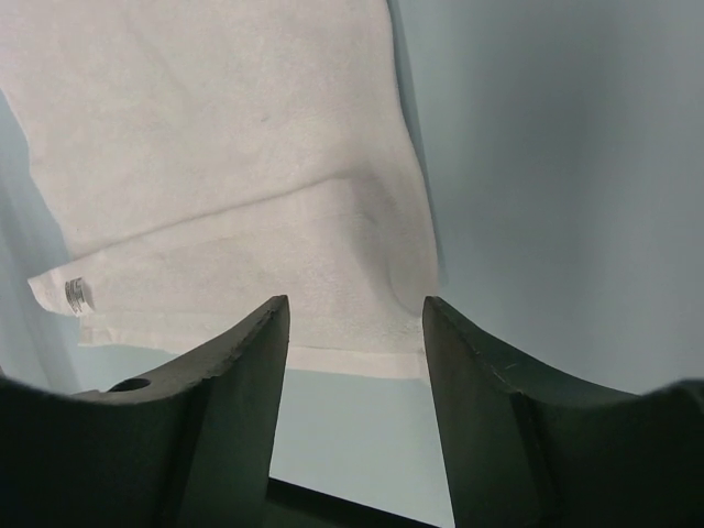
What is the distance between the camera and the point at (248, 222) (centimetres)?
Approximately 23.7 cm.
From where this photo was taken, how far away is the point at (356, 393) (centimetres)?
Approximately 23.5 cm.
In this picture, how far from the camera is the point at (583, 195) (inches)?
Roughly 5.7 in from the viewpoint.
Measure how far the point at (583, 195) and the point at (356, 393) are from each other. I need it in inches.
About 5.9 in.
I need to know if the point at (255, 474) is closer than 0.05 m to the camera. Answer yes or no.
no
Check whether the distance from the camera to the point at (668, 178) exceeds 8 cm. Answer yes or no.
yes
